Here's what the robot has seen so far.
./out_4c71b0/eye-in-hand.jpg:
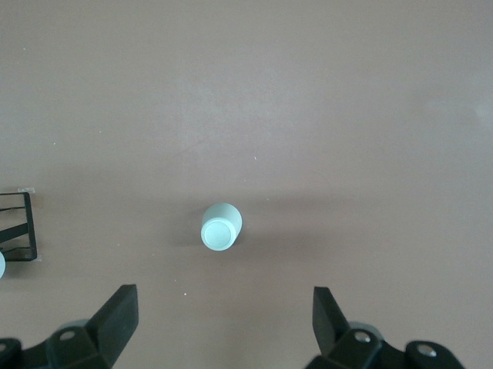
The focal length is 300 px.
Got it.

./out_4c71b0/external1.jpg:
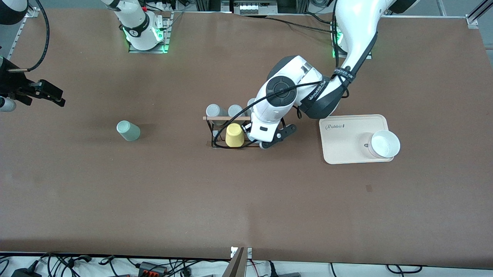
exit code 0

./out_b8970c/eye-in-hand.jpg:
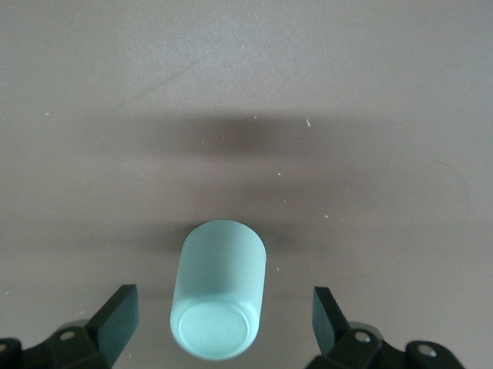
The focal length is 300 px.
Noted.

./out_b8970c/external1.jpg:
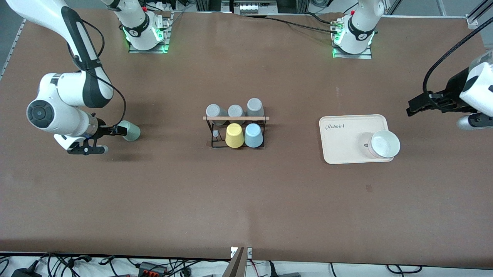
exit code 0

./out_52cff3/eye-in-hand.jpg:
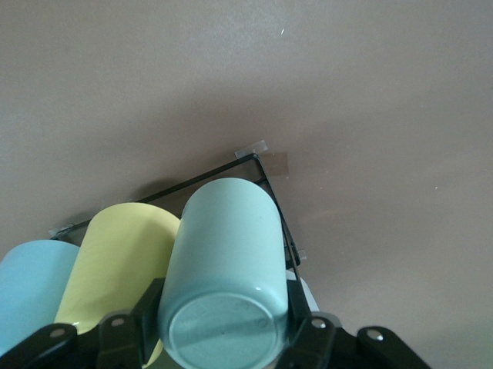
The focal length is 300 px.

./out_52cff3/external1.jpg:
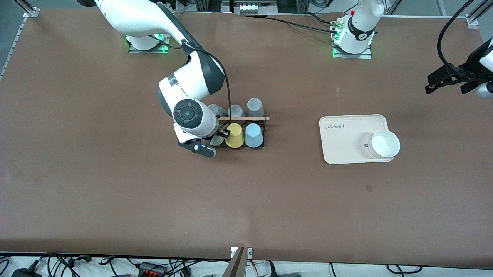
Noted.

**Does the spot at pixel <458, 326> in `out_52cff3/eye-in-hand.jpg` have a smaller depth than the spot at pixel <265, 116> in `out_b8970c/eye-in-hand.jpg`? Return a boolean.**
false

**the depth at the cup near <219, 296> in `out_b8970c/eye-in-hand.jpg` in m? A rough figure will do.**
0.18 meters

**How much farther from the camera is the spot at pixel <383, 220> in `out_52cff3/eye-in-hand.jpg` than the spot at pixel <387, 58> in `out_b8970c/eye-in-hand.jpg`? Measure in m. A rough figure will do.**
0.10 meters

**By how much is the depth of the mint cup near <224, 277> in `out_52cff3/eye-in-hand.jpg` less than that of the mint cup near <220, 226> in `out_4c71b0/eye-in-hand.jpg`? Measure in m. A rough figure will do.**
0.35 meters

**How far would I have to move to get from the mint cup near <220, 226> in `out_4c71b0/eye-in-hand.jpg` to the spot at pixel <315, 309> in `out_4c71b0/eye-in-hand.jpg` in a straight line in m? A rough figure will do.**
0.35 meters

